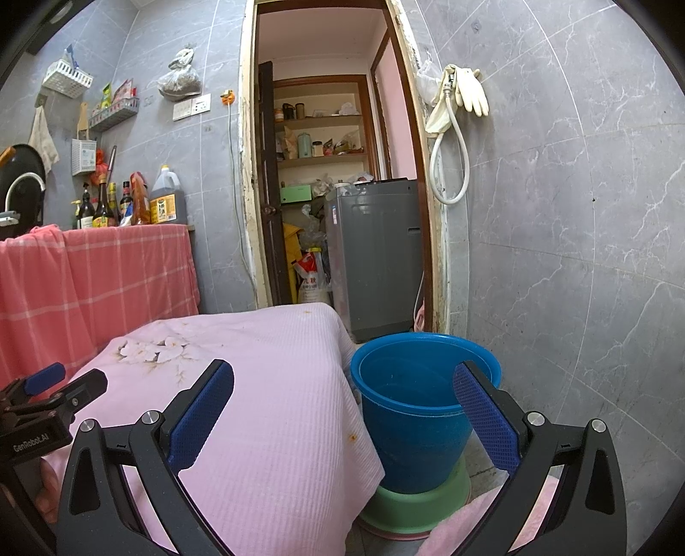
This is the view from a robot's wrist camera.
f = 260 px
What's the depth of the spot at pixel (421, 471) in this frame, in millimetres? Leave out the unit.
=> 358
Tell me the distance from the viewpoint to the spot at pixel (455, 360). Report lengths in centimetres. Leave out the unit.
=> 50.5
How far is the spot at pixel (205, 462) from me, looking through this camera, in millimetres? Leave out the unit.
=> 154
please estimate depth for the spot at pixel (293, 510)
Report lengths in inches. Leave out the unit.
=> 5.0
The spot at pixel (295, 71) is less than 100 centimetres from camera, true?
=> No.
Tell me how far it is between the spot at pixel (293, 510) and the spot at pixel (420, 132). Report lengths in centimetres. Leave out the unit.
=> 116.9
